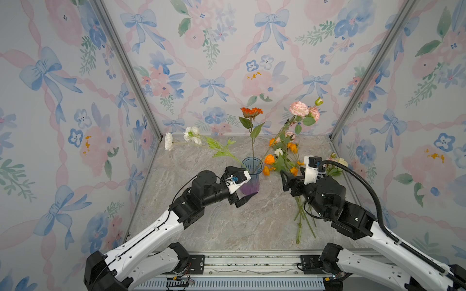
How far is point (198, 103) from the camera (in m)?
1.079
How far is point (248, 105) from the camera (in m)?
1.082
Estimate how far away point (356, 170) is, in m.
1.044
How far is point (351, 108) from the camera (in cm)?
105.4
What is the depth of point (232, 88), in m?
1.010
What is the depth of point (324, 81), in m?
0.974
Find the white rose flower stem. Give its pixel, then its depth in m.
(276, 151), 1.106 m
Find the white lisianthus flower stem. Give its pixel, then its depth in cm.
(193, 137), 70.3 cm
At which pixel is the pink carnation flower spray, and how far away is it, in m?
(300, 112), 0.703 m
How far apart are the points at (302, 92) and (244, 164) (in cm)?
55.1
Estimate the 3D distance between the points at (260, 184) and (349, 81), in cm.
73.2
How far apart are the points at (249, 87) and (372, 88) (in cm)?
62.5
